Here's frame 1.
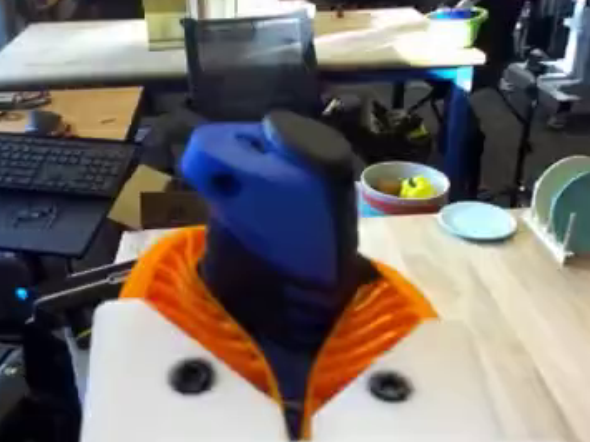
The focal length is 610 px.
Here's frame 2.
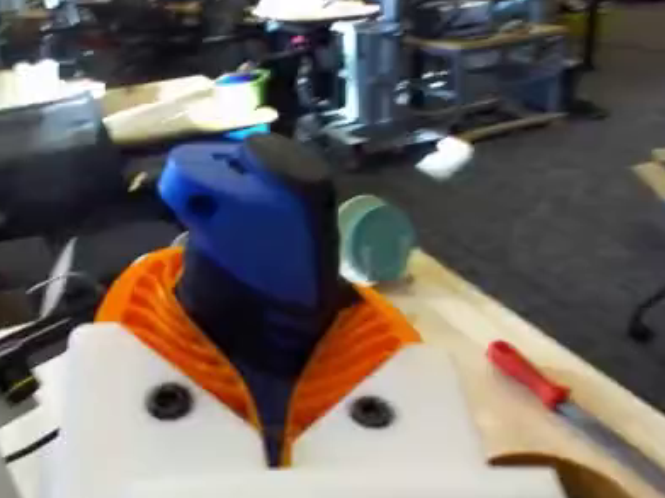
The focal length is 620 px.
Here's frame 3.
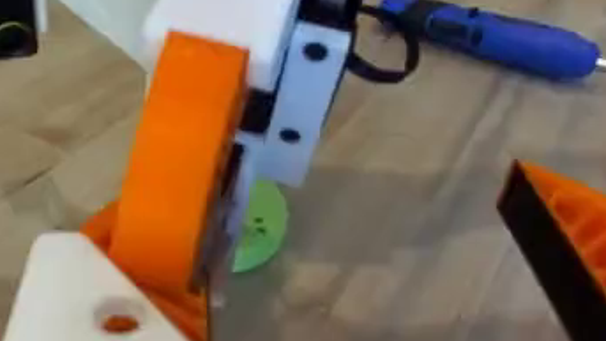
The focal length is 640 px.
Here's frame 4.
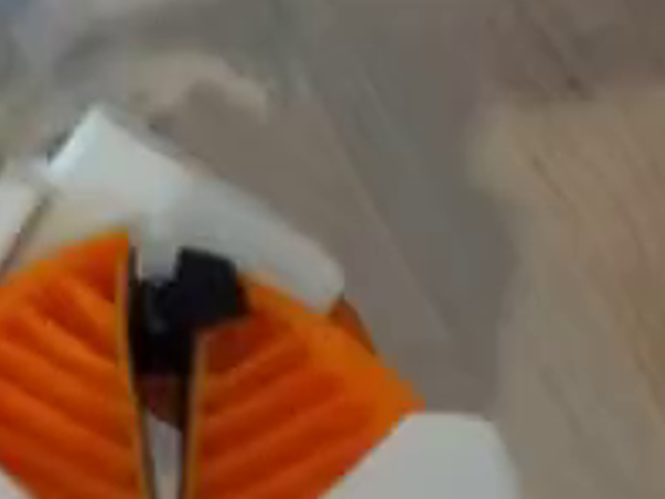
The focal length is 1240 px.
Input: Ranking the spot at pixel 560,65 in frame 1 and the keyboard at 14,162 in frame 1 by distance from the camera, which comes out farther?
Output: Between the keyboard at 14,162 in frame 1 and the spot at pixel 560,65 in frame 1, the one that lies farther from the camera is the spot at pixel 560,65 in frame 1.
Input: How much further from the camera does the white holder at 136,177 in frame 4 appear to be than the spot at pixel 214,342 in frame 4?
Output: The white holder at 136,177 in frame 4 is farther from the camera than the spot at pixel 214,342 in frame 4 by 0.03 metres.
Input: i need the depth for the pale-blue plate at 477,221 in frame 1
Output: In camera coordinates, the pale-blue plate at 477,221 in frame 1 has a depth of 0.94 metres.
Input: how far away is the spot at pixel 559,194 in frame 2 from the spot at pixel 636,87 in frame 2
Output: Going straight from the spot at pixel 636,87 in frame 2 to the spot at pixel 559,194 in frame 2 covers 2.85 metres.
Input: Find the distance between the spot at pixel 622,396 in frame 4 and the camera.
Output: The spot at pixel 622,396 in frame 4 sits 0.39 metres from the camera.
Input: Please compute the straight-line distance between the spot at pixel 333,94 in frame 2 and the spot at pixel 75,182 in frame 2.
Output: The vector from the spot at pixel 333,94 in frame 2 to the spot at pixel 75,182 in frame 2 has a length of 3.19 metres.
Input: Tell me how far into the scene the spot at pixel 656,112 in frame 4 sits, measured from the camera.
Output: From the lens, the spot at pixel 656,112 in frame 4 is about 0.38 metres away.
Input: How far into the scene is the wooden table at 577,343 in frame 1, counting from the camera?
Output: The wooden table at 577,343 in frame 1 is at a depth of 0.70 metres.
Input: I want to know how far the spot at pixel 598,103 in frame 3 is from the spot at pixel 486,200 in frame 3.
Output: From the spot at pixel 598,103 in frame 3 to the spot at pixel 486,200 in frame 3 it is 0.22 metres.
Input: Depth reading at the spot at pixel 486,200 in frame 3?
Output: Relative to the camera, the spot at pixel 486,200 in frame 3 sits at a depth of 0.48 metres.
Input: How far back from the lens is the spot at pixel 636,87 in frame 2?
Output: The camera is separated from the spot at pixel 636,87 in frame 2 by 5.90 metres.
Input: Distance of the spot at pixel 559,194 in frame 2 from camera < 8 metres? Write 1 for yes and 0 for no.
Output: 1
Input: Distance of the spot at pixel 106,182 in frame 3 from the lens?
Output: The camera sees the spot at pixel 106,182 in frame 3 at a depth of 0.42 metres.
